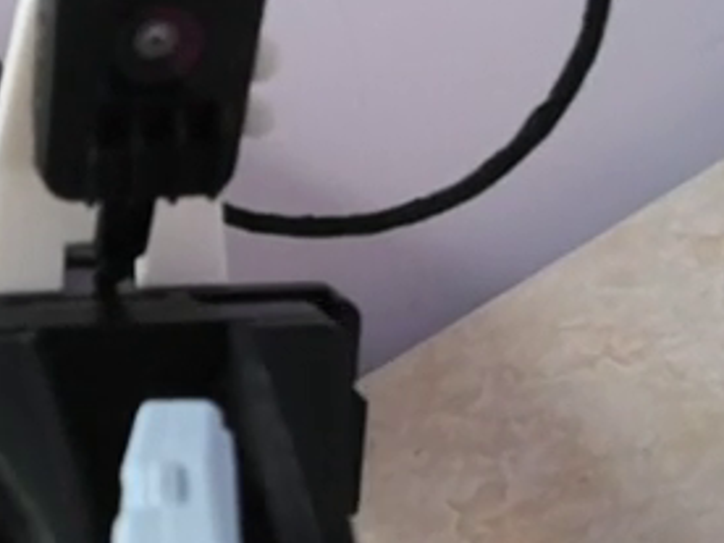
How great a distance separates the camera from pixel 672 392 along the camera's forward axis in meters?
0.59

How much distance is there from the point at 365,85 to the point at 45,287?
0.50 metres

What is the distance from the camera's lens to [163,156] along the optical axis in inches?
9.18

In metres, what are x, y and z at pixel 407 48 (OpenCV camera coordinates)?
(0.027, -0.126, 0.761)

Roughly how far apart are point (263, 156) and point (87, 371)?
536 millimetres

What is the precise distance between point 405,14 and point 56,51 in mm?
558

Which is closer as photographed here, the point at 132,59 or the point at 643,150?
the point at 132,59

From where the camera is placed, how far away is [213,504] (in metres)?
0.14

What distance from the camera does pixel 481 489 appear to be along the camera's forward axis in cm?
60.4

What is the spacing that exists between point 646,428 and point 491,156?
0.26 meters

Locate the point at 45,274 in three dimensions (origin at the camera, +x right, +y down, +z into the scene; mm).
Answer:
(-68, 0, 285)

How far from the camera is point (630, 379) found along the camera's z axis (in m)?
0.62

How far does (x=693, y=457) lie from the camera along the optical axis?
54.0cm

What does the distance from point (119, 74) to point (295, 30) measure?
1.756 feet

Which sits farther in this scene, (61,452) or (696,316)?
(696,316)

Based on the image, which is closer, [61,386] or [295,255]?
[61,386]

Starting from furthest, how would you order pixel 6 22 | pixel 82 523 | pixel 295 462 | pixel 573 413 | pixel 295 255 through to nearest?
1. pixel 295 255
2. pixel 6 22
3. pixel 573 413
4. pixel 295 462
5. pixel 82 523

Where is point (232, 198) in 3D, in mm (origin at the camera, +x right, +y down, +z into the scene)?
(-74, -42, 768)

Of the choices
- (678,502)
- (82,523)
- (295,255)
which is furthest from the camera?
(295,255)

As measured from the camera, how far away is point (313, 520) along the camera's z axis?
0.681ft

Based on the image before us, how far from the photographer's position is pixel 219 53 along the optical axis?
0.22 m

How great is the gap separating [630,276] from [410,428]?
139 millimetres

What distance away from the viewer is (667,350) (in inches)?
24.45
